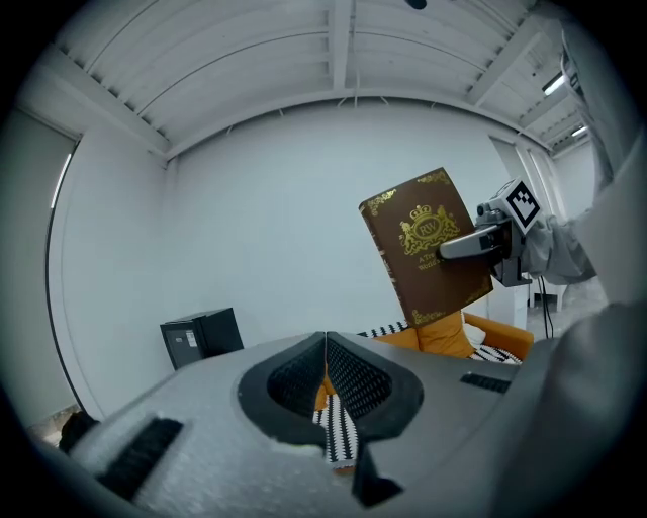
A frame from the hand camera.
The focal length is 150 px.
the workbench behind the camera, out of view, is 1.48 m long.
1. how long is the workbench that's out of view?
the workbench is 1.48 m long.
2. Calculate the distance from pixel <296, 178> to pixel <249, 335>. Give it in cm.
approximately 130 centimeters
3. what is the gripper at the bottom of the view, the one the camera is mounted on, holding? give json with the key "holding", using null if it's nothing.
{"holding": null}
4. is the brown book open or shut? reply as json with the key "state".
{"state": "shut"}
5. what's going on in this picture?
a fisheye view from a gripper in a white room shows another gripper holding up a brown book with gold decoration, with an orange sofa and a small black box-like cabinet in the background.
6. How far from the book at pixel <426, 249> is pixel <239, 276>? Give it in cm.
approximately 120 centimeters
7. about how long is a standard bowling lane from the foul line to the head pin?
about 18.3 m (60 feet)
